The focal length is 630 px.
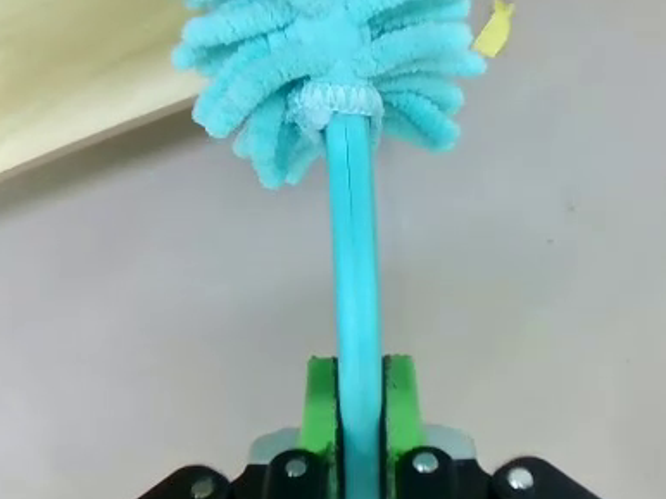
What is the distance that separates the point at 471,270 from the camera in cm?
37.8

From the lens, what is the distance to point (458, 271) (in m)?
0.380

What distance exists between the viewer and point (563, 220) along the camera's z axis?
0.369m

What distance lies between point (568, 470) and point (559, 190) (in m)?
0.181

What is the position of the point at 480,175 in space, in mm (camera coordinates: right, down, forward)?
(90, -44, 374)

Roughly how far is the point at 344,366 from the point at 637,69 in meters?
0.325

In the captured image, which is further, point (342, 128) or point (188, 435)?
point (188, 435)

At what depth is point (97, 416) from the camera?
0.419 meters

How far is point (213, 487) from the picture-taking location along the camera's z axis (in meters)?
0.099

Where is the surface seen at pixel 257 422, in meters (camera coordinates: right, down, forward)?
(-0.049, 0.114, 0.403)

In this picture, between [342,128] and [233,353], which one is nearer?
[342,128]

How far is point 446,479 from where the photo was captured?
100 mm

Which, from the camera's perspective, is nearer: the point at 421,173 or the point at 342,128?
the point at 342,128

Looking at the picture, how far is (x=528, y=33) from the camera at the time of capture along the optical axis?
0.362 meters

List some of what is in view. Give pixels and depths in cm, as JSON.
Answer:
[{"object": "teal duster", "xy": [313, 26], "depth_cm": 13.0}]

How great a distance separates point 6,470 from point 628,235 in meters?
0.484

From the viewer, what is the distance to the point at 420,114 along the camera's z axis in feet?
0.468
